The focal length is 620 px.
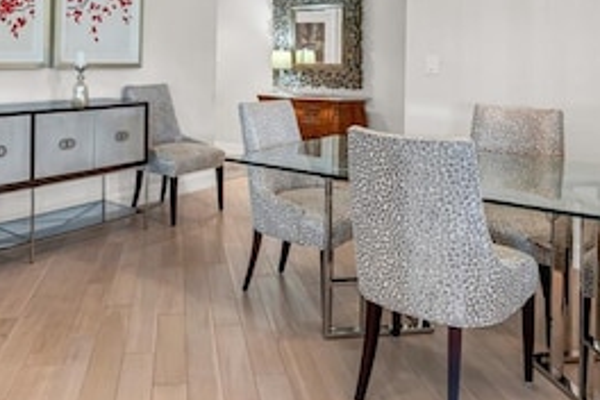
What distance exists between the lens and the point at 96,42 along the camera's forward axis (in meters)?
4.26

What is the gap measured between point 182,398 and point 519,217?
64.6 inches

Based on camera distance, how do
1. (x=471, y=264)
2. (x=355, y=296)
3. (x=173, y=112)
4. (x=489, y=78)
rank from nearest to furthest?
(x=471, y=264), (x=355, y=296), (x=489, y=78), (x=173, y=112)

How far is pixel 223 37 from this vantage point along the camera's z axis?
24.9 ft

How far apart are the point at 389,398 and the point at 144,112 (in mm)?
2582

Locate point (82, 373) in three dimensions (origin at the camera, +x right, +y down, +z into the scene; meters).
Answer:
(-0.84, 0.64, 2.46)

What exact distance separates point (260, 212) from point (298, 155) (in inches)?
13.0

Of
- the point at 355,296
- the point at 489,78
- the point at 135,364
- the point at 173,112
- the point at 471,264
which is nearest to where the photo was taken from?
the point at 471,264

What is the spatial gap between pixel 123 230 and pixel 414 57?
2342 mm

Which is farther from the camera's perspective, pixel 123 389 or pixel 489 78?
pixel 489 78

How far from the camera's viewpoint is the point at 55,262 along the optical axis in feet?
11.9

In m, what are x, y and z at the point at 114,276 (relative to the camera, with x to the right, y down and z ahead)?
(-1.03, 0.40, 3.47)

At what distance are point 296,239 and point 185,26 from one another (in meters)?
2.83

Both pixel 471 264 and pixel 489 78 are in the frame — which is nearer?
pixel 471 264

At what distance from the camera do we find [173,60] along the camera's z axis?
4974 mm

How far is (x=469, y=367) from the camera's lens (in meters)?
2.73

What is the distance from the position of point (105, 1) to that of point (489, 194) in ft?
10.5

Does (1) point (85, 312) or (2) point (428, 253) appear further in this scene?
(1) point (85, 312)

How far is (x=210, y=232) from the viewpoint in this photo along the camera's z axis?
4.36 m

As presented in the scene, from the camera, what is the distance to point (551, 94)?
12.6 feet

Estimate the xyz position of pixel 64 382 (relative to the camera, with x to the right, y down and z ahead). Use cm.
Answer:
(-88, 66, 239)

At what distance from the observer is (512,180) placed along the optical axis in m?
2.53

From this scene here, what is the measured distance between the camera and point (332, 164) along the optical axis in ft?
9.09
